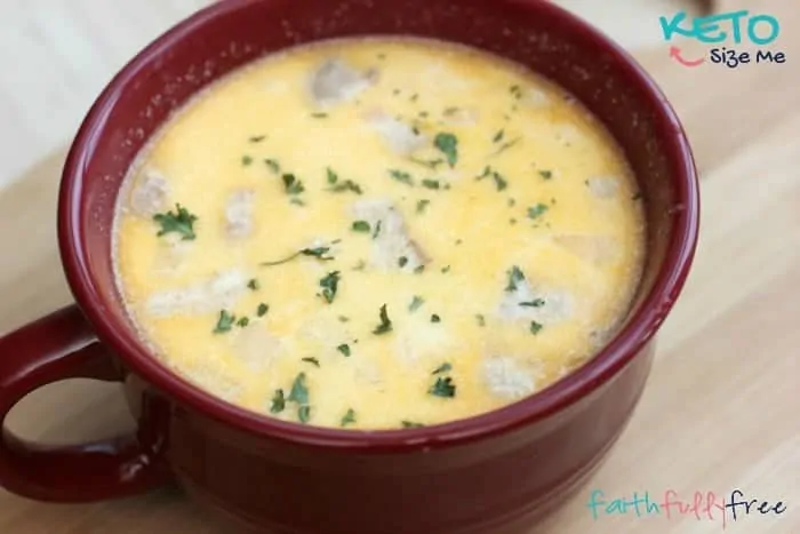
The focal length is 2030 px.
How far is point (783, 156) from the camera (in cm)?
44.8
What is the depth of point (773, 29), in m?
0.475
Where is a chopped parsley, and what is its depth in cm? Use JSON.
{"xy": [304, 253], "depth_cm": 38.5}
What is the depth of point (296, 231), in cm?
39.0
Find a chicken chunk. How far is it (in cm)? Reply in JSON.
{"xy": [200, 295], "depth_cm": 38.0}
